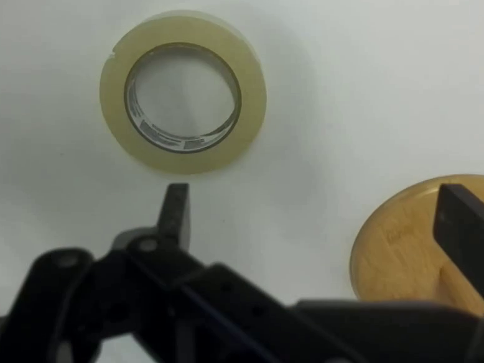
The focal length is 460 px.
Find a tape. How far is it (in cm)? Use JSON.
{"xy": [253, 96], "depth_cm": 31.6}
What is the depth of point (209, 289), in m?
0.09
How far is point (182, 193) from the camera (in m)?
0.15
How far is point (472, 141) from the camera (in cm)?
34.6
